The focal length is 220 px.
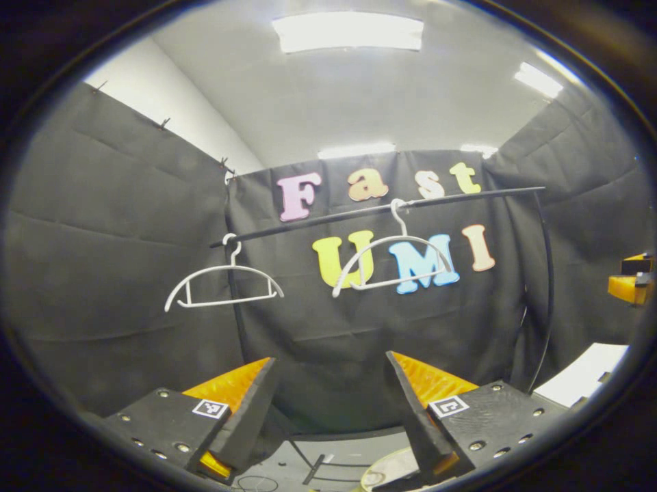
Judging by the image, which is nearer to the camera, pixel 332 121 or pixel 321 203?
pixel 321 203

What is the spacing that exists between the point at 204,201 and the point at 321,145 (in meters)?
2.055

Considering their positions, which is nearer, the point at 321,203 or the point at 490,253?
the point at 490,253

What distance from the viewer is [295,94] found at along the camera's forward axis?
174.6cm

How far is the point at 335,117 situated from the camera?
2.127 m

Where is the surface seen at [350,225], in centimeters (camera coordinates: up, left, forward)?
(12.4, -11.7, 117.9)

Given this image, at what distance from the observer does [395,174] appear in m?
1.215

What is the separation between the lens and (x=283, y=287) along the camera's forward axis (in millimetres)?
1139

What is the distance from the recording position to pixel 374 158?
4.184 ft

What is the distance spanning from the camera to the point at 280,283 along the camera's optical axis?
3.773 ft

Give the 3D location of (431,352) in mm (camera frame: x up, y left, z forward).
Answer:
(-612, -522, 896)

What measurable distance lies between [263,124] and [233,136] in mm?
389

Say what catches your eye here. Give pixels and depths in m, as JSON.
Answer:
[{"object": "rail", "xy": [369, 212], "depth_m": 0.504}]

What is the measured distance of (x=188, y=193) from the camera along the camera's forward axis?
3.289 ft

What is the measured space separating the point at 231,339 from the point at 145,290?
0.604 meters

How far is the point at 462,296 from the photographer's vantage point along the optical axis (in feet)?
3.053

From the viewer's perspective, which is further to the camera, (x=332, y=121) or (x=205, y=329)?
(x=332, y=121)

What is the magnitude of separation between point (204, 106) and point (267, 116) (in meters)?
0.780
